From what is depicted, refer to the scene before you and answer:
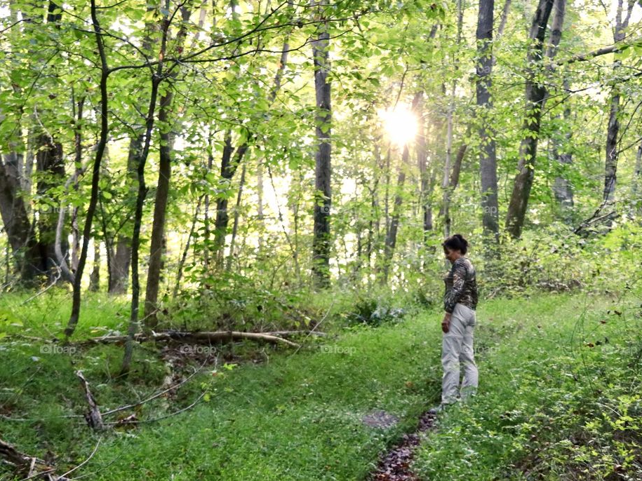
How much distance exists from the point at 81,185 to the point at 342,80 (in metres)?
4.61

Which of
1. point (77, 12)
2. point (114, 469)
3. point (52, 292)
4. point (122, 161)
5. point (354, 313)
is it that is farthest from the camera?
point (122, 161)

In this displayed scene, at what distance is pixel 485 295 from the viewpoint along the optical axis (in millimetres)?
14866

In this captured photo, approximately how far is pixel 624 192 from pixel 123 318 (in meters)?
11.1

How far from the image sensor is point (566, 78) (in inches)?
387

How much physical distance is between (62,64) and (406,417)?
7189 millimetres

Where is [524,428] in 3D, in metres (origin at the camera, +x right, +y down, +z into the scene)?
(2.12, 1.96, 5.57)

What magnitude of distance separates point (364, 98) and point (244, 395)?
484 centimetres

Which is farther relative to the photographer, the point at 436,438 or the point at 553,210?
the point at 553,210

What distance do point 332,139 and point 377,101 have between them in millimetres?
1022

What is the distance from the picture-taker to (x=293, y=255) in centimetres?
1172

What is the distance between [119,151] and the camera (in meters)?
17.7

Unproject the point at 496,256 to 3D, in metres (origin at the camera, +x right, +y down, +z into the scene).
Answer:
(5.18, 0.47, 15.78)

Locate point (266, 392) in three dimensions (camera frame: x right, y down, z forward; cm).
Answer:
(-81, 228, 804)

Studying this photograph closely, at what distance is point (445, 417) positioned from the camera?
6825 millimetres

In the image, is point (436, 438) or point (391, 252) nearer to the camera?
point (436, 438)

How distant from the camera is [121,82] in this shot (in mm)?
8186

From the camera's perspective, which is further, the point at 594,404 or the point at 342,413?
the point at 342,413

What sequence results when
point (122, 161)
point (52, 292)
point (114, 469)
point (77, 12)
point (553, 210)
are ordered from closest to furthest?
point (114, 469), point (77, 12), point (52, 292), point (122, 161), point (553, 210)

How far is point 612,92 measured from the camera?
8.65 meters

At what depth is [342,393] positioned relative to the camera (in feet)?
26.9

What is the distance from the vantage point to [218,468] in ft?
18.4

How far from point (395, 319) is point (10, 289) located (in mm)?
7685
